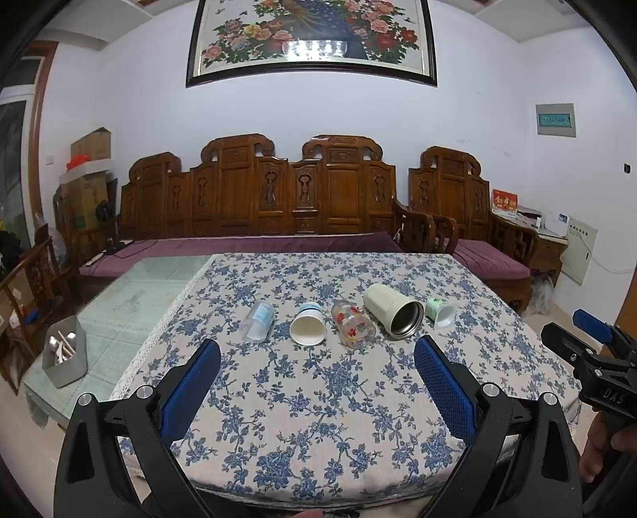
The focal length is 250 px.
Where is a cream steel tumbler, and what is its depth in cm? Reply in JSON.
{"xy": [394, 311], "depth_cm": 46.1}
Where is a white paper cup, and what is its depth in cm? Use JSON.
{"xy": [307, 328], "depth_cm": 47.0}
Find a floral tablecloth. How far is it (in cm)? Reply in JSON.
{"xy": [319, 399], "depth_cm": 35.8}
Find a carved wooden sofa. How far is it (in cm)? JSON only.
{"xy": [279, 199], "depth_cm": 151.8}
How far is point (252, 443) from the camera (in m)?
0.28
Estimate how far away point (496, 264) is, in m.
1.07
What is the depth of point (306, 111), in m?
1.36
